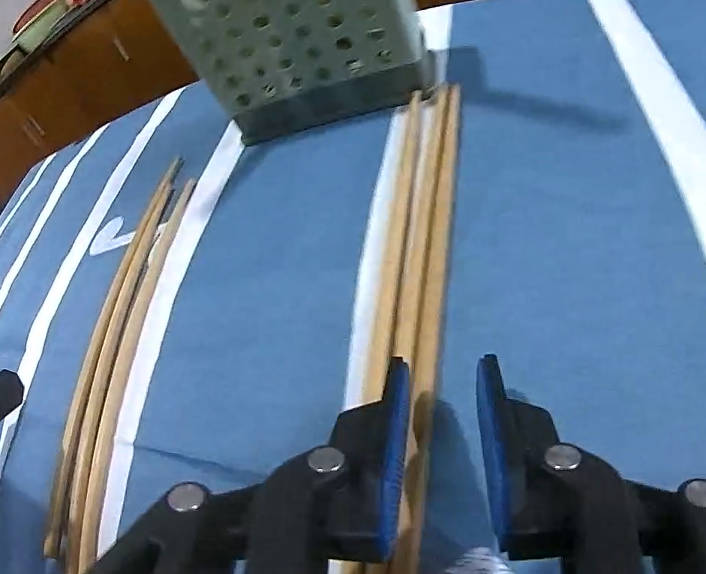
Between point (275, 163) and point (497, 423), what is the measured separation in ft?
0.70

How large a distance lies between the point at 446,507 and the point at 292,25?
8.85 inches

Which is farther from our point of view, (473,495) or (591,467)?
(473,495)

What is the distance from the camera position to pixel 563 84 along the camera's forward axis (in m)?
0.21

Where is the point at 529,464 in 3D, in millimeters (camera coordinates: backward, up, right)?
(-71, -31, 29)

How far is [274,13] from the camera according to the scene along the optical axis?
20.5cm

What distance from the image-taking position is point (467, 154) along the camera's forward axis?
0.20 metres

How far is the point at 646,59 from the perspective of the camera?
0.640 ft

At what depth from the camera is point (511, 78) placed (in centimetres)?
22.4

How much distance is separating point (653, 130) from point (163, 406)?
0.25 m

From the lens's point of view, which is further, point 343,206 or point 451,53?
point 451,53

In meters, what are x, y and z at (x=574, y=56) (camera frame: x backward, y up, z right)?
(-0.218, 0.132, 0.122)

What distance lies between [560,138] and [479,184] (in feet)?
0.15

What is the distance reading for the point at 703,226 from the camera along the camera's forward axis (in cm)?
13.3

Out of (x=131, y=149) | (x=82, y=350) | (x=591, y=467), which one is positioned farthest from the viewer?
(x=131, y=149)

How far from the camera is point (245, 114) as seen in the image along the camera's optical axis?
0.872 ft

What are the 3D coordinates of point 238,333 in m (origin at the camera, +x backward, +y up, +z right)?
(-0.195, -0.020, -0.050)

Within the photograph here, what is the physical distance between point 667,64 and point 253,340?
25.5 cm

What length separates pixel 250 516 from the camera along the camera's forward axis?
0.225ft

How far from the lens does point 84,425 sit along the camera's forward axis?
7.83 inches

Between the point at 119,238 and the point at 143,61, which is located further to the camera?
the point at 143,61

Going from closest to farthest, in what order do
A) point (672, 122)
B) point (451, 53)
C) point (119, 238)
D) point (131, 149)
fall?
1. point (672, 122)
2. point (451, 53)
3. point (119, 238)
4. point (131, 149)

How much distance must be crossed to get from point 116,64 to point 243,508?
1806 mm
